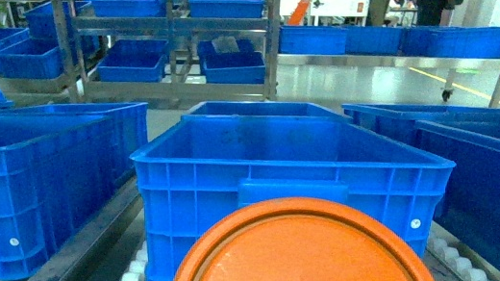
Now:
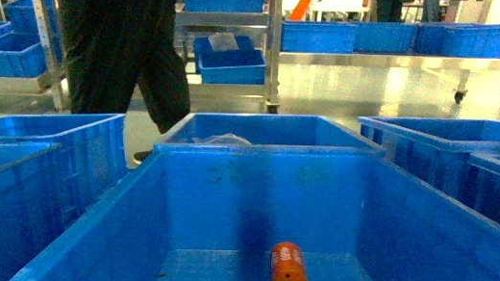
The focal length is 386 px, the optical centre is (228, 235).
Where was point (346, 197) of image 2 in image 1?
[324, 153]
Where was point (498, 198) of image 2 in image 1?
[432, 149]
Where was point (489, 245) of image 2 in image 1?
[398, 155]
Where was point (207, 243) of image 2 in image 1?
hidden
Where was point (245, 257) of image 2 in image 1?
hidden
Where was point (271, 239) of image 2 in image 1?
hidden
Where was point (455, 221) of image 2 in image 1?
[384, 148]
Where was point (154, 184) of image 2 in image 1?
[185, 139]
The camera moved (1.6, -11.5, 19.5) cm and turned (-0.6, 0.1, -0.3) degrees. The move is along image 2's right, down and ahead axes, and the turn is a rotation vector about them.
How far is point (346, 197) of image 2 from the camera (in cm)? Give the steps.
Same point in image 1: (324, 153)
Lens distortion: small
With the camera's turn undone = (324, 153) rotated by (0.6, -0.1, 0.3) degrees = (324, 149)
Parallax in y = 149 - 197 = -48 px
Pixels from centre = 149 - 235 = -86 px
Depth = (focal length * move down - pixels from centre * move ahead) / parallax = (386 * (-11.5) - (-86) * 19.5) / (-48) = (-4439 - (-1677)) / (-48) = -2762 / (-48) = 57.5 cm
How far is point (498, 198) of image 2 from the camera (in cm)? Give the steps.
Same point in image 1: (432, 149)
Lens distortion: small
With the camera's turn undone = (432, 149) rotated by (0.6, -0.1, 0.3) degrees = (432, 146)
Parallax in x = 432 - 498 = -66 px
Pixels from centre = 432 - 228 = 204 px
Depth = (focal length * move right - pixels from centre * move ahead) / parallax = (386 * 1.6 - 204 * 19.5) / (-66) = (617.6 - 3978) / (-66) = -3360.4 / (-66) = 50.9 cm
